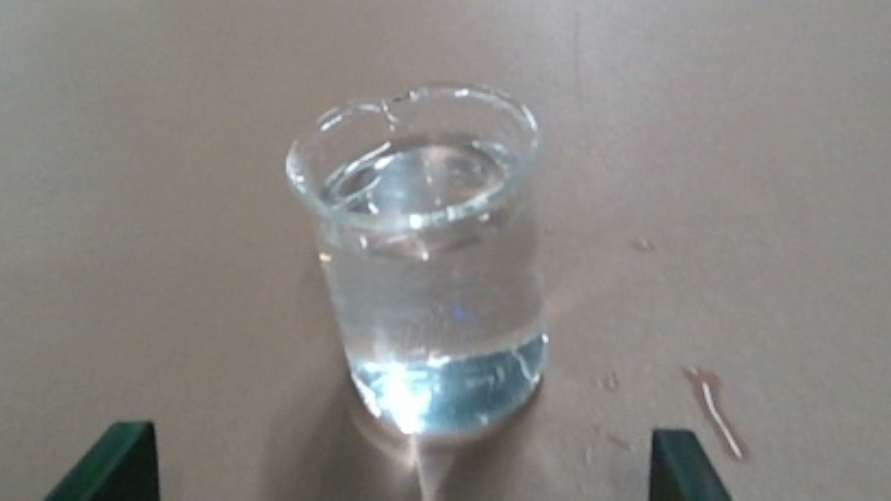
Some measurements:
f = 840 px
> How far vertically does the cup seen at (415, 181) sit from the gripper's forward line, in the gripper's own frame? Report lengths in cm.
up: 4.9
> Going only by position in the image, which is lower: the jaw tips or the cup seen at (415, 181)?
the jaw tips
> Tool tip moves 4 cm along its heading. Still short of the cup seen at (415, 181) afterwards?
no
